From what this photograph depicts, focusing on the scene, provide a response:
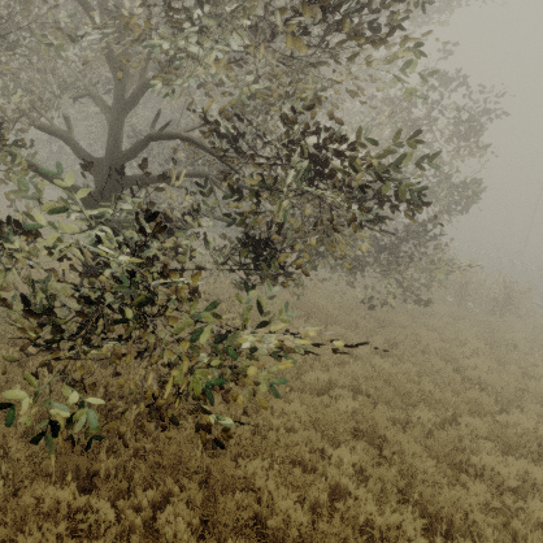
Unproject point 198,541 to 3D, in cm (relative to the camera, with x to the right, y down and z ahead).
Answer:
(-92, 319, 513)

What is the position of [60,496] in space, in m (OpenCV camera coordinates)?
(-2.39, 2.51, 4.59)

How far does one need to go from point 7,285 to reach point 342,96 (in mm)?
10689

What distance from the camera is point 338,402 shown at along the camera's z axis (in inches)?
327

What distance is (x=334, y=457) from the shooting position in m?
6.64

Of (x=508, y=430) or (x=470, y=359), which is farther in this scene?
(x=470, y=359)

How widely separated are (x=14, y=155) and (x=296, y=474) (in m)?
6.22

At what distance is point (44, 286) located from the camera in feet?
16.0

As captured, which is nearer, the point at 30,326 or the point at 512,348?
the point at 30,326

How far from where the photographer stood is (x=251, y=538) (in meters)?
5.05

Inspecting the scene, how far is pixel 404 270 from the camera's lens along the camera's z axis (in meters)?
12.6

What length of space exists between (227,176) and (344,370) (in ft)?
20.1

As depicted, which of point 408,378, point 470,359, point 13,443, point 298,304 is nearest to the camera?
point 13,443

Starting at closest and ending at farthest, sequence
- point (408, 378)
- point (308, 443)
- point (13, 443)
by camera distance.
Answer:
point (13, 443) → point (308, 443) → point (408, 378)

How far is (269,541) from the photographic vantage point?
208 inches

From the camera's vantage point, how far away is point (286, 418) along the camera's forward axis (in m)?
7.55

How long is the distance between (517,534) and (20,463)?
6.67 meters

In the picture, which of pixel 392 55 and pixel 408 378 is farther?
pixel 408 378

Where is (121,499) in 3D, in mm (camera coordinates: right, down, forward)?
(-1875, 2778, 5128)

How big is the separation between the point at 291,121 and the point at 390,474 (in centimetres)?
504

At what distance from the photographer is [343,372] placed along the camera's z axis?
9.94 m

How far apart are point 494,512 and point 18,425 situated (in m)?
6.79

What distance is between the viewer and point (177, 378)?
374cm
